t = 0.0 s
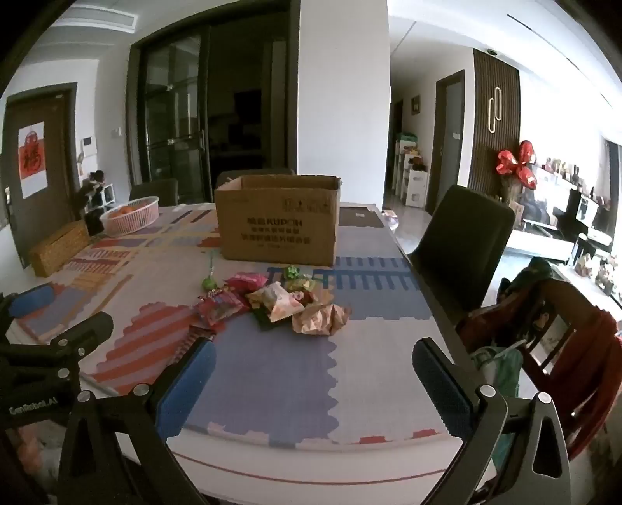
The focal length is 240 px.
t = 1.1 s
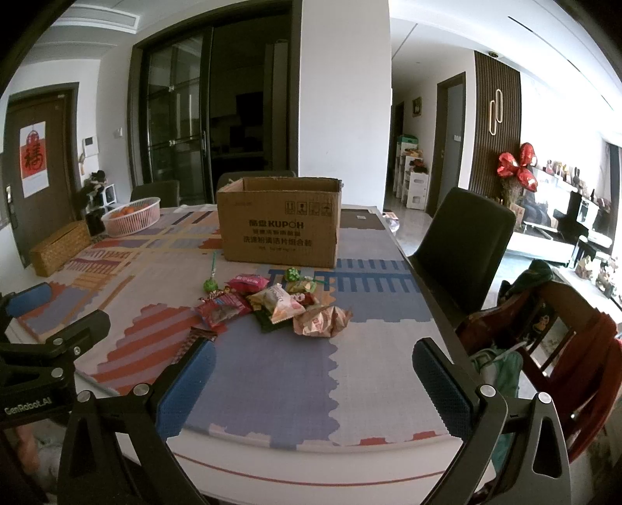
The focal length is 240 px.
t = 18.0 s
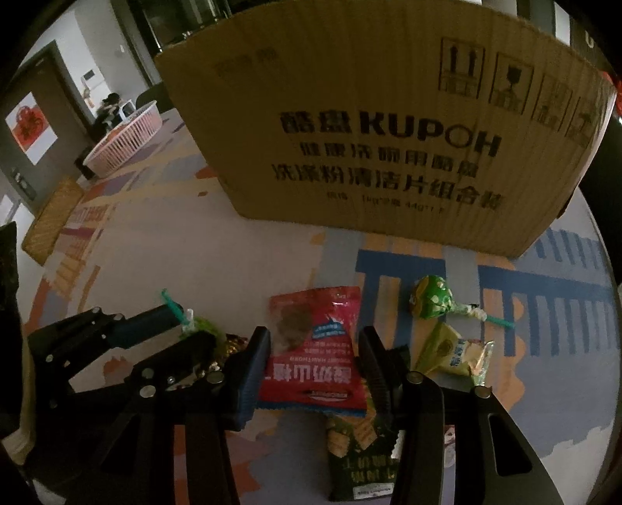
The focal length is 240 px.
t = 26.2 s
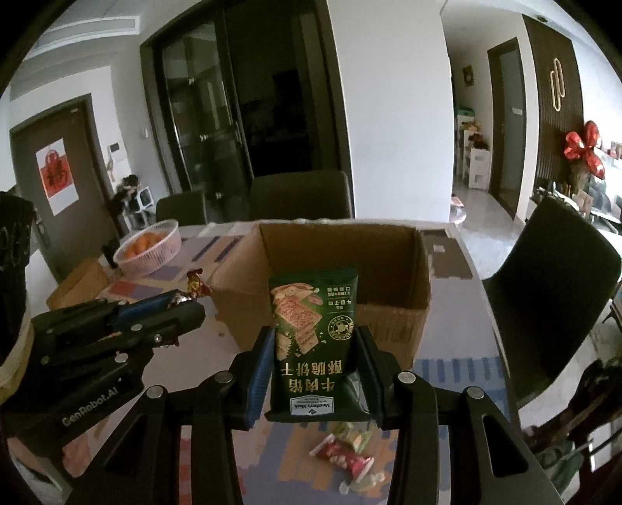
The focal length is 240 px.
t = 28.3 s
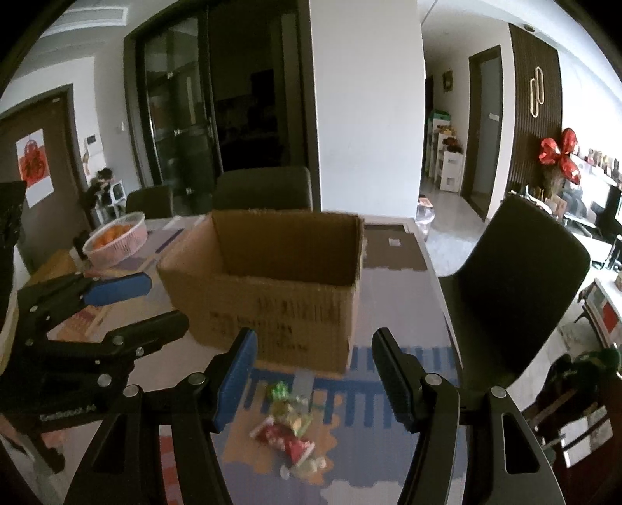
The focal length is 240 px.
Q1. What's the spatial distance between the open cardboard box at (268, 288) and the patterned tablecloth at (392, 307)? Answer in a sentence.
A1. Between the open cardboard box at (268, 288) and the patterned tablecloth at (392, 307), the distance is 24.5 cm.

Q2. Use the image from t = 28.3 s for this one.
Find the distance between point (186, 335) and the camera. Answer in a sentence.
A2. Looking through the camera, point (186, 335) is about 34.7 cm away.

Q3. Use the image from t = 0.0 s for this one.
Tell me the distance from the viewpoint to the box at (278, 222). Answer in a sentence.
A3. In camera coordinates, the box at (278, 222) has a depth of 42.8 cm.

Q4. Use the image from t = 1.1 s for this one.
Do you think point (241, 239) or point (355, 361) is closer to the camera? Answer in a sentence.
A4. Out of point (241, 239) and point (355, 361), closest to the camera is point (355, 361).

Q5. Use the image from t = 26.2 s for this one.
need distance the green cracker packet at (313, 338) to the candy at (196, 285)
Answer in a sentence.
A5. The Euclidean distance from the green cracker packet at (313, 338) to the candy at (196, 285) measures 8.6 cm.

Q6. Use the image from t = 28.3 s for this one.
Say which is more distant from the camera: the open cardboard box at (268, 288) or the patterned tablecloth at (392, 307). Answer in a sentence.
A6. Ranking the open cardboard box at (268, 288) and the patterned tablecloth at (392, 307) by depth, the farther comes out as the patterned tablecloth.

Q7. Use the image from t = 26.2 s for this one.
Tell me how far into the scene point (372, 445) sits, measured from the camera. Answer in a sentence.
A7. The photo places point (372, 445) at a depth of 21.4 cm.

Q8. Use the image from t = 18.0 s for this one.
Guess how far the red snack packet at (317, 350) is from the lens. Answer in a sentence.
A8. Relative to the camera, the red snack packet at (317, 350) sits at a depth of 10.9 cm.

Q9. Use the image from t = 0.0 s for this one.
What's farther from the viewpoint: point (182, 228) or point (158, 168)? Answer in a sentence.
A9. Of the pair point (182, 228) and point (158, 168), the one farther out is point (158, 168).

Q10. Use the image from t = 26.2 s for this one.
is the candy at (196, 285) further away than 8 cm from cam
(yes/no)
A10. yes

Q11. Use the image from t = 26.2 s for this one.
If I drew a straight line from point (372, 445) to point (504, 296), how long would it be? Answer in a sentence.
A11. Measured point to point, point (372, 445) and point (504, 296) are 67.3 cm apart.

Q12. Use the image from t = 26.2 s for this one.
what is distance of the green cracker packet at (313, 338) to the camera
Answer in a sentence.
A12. Seen from the camera, the green cracker packet at (313, 338) lies at a depth of 11.6 cm.

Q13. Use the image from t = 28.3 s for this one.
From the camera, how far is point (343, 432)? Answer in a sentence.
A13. The camera depth at point (343, 432) is 22.5 cm.

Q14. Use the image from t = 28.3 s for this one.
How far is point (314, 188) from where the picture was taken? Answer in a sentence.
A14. Relative to the camera, point (314, 188) sits at a depth of 141.7 cm.

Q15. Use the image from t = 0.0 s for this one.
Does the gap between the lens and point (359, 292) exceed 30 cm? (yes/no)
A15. yes

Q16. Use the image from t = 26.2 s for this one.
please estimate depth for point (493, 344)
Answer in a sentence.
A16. The distance from the camera to point (493, 344) comes out to 28.1 cm.

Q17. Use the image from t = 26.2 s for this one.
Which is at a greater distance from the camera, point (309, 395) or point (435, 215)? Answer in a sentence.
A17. Between point (309, 395) and point (435, 215), the one lying at greater depth is point (435, 215).

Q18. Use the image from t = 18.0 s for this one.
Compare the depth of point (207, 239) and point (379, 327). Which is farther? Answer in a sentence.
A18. Of the two, point (207, 239) and point (379, 327), the farther is point (207, 239).

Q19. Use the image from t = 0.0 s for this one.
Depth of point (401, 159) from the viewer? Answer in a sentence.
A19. From where the picture was taken, point (401, 159) is about 368.4 cm away.

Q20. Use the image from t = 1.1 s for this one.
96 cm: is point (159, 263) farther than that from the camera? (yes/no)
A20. no

